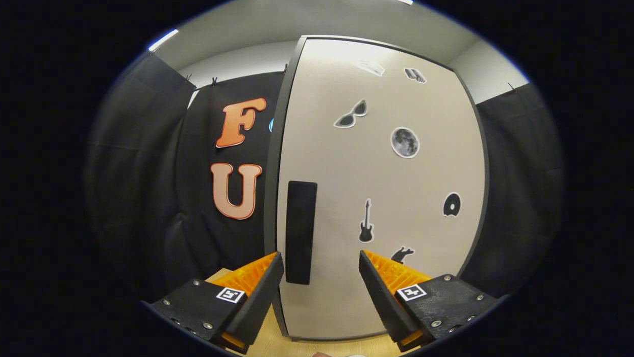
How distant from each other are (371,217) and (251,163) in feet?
2.324

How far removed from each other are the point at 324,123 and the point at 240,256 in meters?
0.875

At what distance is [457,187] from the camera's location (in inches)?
7.28

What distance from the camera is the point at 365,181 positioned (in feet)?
0.638

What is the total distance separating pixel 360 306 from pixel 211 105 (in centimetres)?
128.0

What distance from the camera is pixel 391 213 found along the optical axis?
0.623 feet

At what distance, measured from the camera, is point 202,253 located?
711 mm

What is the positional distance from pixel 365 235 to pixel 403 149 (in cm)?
13.4

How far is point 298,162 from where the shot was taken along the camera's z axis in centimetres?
20.2

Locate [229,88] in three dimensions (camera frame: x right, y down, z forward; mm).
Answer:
(-586, -697, 843)

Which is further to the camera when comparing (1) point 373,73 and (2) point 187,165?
(2) point 187,165

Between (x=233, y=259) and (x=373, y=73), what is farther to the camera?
(x=233, y=259)

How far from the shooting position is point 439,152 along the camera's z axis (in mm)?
190

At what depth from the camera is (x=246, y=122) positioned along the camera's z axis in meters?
0.798

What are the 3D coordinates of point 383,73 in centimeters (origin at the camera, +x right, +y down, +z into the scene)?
(10.6, -19.7, 20.2)

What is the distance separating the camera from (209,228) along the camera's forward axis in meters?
0.755
